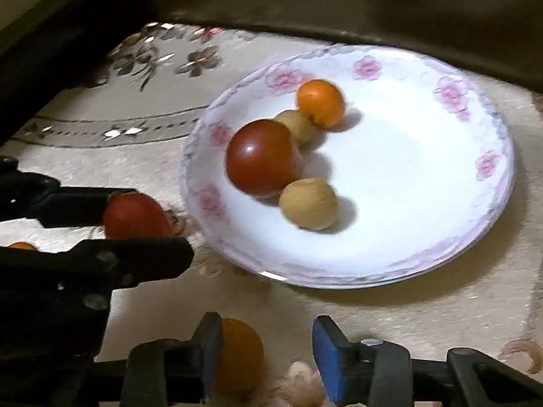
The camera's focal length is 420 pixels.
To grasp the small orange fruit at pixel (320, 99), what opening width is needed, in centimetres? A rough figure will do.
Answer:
about 3 centimetres
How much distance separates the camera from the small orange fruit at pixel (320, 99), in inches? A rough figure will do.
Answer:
about 9 inches
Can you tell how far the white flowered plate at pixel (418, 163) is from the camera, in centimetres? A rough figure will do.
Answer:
about 22 centimetres
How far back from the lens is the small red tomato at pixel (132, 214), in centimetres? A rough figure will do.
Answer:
about 17 centimetres
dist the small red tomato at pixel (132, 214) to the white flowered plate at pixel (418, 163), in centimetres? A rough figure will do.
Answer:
about 15 centimetres
